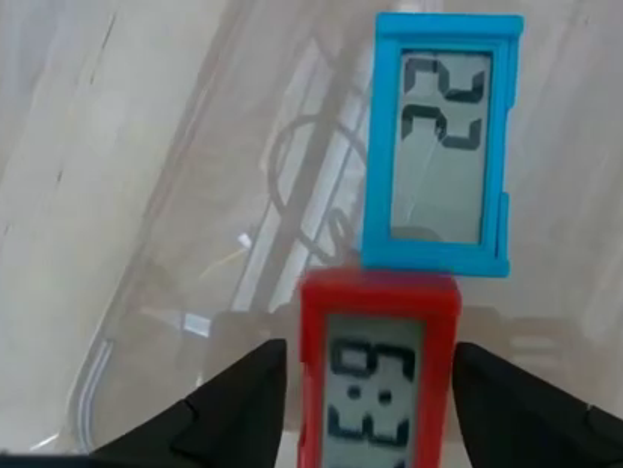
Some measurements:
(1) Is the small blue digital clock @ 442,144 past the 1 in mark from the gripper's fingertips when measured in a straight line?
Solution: yep
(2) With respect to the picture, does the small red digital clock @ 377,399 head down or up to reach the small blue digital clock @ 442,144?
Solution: up
